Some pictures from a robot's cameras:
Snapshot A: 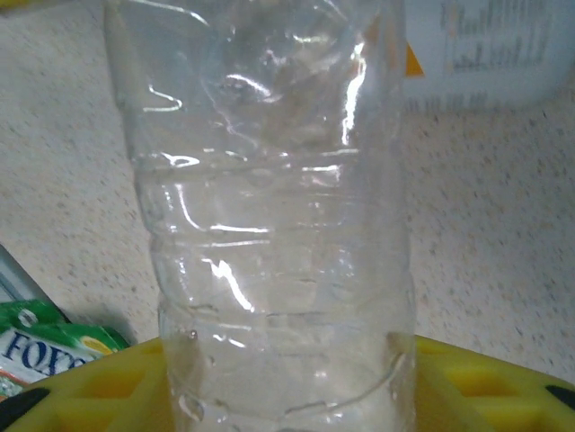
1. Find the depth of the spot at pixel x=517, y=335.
202 mm
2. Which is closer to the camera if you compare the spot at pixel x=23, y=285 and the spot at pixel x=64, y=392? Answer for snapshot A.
The spot at pixel x=64, y=392
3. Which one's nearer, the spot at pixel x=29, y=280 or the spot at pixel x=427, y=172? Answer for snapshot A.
The spot at pixel x=427, y=172
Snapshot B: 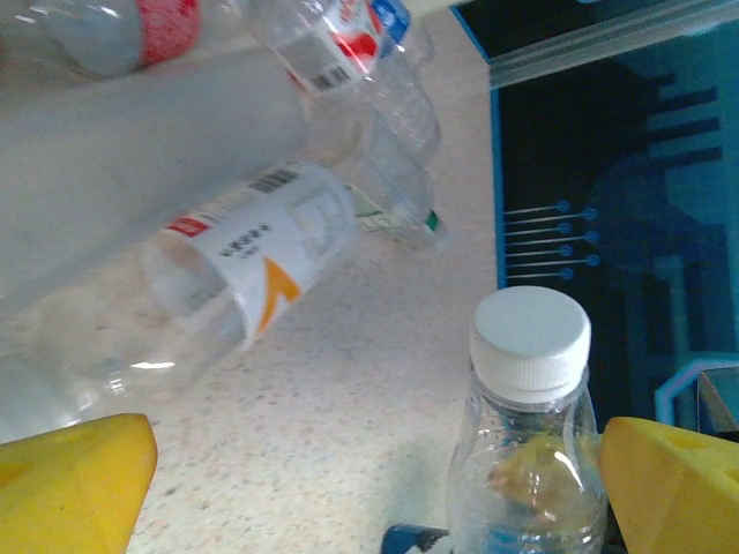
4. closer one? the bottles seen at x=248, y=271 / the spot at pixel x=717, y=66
The bottles seen at x=248, y=271
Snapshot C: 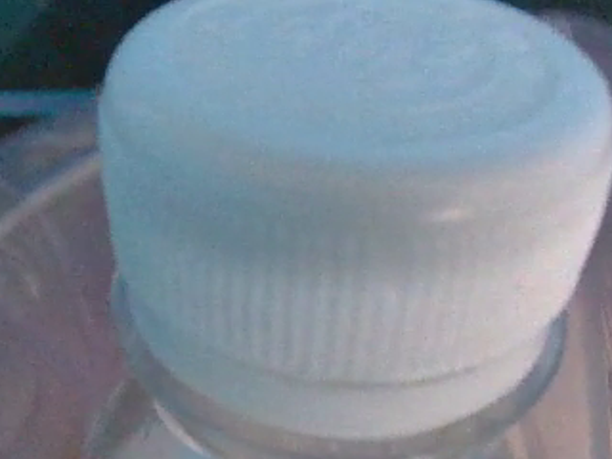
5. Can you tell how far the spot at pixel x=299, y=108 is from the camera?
63 mm
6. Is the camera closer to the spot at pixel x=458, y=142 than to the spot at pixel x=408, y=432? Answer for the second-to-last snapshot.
No
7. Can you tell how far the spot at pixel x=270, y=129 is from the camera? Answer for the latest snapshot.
61 mm
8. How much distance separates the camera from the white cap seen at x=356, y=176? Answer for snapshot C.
59 mm
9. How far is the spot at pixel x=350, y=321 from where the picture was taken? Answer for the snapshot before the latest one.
361 mm
